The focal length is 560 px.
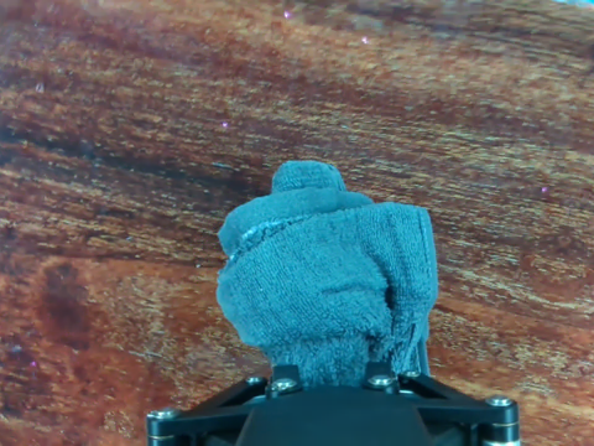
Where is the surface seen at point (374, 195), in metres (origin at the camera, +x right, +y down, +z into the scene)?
(0.048, -0.017, 0.344)

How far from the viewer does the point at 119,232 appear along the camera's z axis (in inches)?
13.83

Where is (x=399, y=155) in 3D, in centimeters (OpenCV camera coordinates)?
(6.3, -4.2, 34.4)

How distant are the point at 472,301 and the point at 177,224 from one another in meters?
0.19

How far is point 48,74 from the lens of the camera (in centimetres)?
35.9

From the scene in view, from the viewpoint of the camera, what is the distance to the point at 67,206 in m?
0.35

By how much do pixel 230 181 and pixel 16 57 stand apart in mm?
153

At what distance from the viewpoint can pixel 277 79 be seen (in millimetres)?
350

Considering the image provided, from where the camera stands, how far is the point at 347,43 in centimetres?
34.9

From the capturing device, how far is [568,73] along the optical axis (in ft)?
1.12

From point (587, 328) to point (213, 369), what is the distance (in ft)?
0.76

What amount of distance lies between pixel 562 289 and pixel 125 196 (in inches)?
10.81

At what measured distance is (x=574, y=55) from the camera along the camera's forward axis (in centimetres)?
34.0

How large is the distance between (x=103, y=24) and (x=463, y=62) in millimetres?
224

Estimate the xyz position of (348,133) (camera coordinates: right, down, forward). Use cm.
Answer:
(3.2, -5.6, 34.7)

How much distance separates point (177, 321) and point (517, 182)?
226mm

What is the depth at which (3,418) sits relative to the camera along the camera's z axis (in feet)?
1.15

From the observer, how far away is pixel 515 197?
33.8cm
